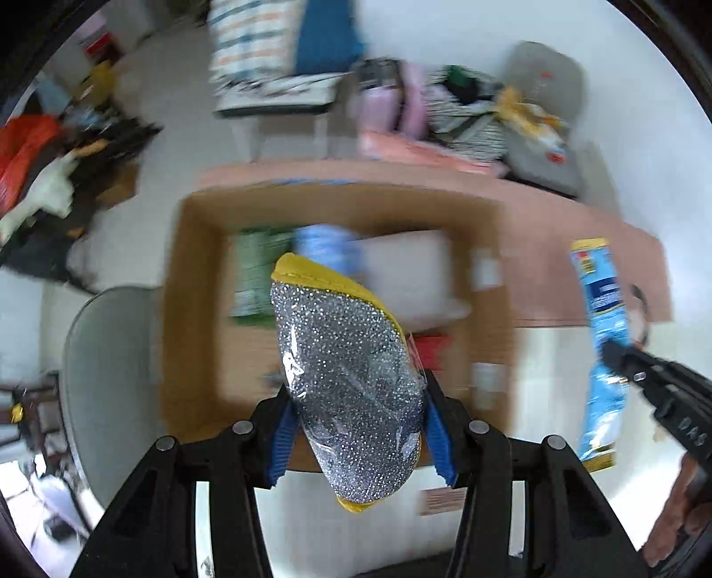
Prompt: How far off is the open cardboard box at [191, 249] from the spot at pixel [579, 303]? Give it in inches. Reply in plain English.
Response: Looks like 22.8 inches.

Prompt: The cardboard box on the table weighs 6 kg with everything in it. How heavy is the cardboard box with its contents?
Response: The cardboard box weighs 6 kg with its contents.

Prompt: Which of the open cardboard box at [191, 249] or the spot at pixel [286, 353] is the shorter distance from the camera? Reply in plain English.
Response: The spot at pixel [286, 353].

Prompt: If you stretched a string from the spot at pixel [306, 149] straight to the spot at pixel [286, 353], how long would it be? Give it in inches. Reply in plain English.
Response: roughly 52.2 inches

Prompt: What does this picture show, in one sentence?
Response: A gripper holds a sparkly silver item with yellow trim over an open cardboard box, while a second gripper at the right holds a blue packet.

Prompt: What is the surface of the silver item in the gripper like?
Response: Sparkly and glittery

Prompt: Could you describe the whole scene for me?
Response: Black gripper jaws with blue pads hold a glittery silver item with yellow edging above an open cardboard box on a table. The box has several things inside, including green, blue and white items, and at the right another black gripper holds a blue packet. Around the table are chairs, some piled with fabric and other belongings.

